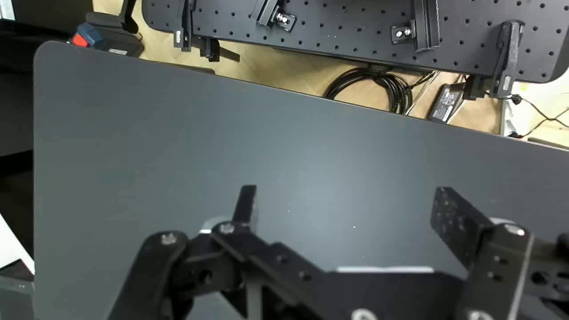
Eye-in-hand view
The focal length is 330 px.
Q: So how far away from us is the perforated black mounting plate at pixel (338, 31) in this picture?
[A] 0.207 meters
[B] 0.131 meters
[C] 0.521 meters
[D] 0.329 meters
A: [C] 0.521 meters
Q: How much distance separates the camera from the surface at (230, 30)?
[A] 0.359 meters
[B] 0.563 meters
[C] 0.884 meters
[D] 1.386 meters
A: [B] 0.563 meters
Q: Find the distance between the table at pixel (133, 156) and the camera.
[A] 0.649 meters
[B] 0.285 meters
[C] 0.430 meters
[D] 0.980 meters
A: [A] 0.649 meters
